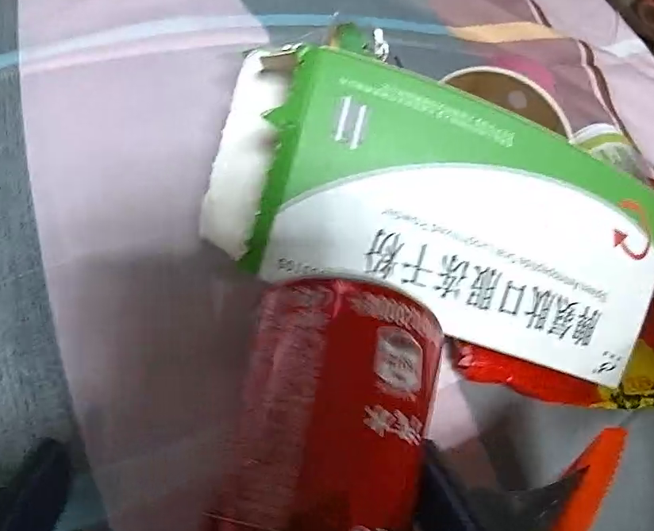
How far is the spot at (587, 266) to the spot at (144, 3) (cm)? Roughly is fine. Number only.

26

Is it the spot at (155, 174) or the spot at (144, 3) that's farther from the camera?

spot at (144, 3)

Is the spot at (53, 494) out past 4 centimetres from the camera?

Yes.

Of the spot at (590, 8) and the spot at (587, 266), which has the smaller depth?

spot at (587, 266)

